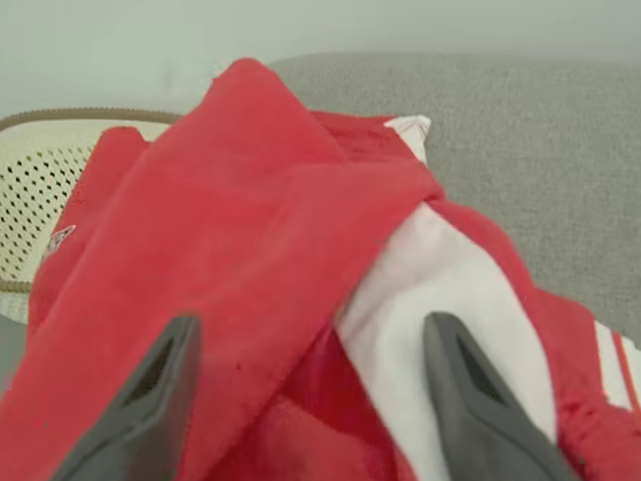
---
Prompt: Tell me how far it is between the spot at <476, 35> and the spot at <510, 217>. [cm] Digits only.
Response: 24.7

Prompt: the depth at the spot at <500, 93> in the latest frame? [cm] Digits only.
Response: 28.0

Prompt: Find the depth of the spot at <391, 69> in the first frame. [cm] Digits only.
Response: 30.6

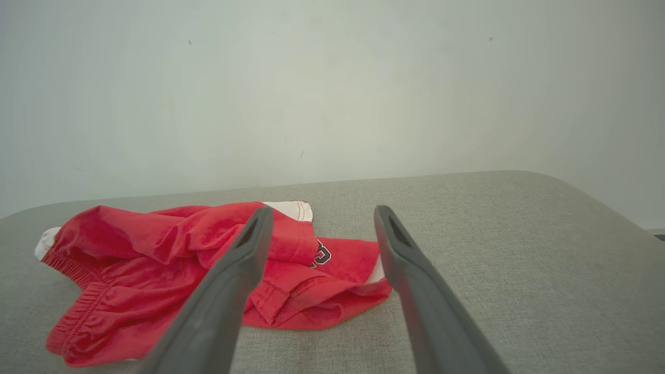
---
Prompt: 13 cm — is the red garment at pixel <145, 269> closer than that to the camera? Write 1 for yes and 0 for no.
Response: 0

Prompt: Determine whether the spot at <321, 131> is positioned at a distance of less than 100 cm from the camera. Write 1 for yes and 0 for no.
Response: 1

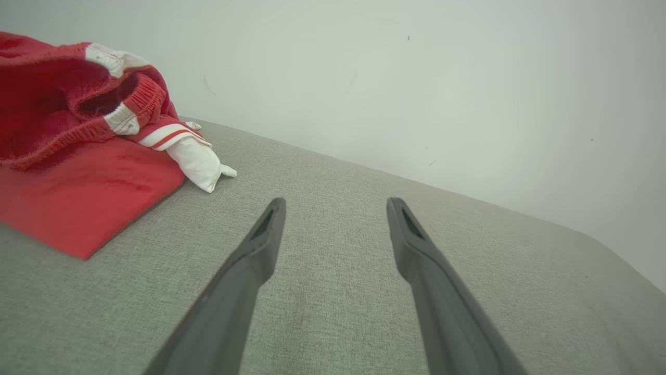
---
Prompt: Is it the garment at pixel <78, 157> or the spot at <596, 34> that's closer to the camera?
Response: garment at pixel <78, 157>

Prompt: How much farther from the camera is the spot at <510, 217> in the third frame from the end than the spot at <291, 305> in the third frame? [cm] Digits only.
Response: 4.1

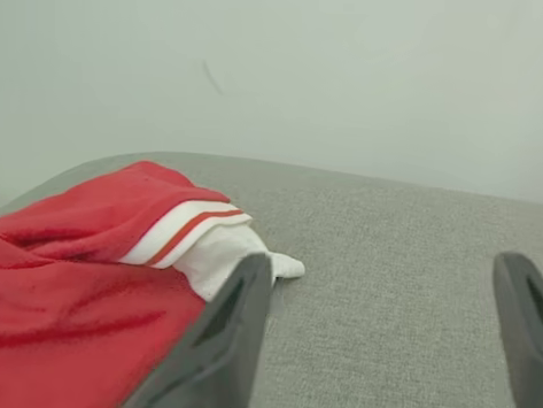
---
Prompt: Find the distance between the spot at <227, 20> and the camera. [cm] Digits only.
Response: 58.0

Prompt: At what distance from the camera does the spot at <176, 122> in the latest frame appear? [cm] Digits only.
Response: 64.2

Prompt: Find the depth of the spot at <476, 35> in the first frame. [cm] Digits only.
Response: 42.0

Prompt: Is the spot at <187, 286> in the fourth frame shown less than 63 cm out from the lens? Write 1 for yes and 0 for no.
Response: 1

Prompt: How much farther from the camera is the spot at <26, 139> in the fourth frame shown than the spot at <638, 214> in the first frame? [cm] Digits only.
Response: 48.5

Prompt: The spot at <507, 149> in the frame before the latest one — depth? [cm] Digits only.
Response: 61.5

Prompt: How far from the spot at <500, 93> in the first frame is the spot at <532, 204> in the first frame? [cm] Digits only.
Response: 7.9

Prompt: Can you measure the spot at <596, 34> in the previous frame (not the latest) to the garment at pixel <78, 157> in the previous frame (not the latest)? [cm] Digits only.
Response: 87.3

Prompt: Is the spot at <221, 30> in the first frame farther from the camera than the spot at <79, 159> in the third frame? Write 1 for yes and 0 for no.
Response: 1

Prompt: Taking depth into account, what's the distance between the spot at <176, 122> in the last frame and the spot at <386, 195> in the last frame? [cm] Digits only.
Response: 31.6

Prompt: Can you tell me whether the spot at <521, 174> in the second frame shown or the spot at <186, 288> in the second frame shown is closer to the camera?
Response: spot at <186, 288> in the second frame shown

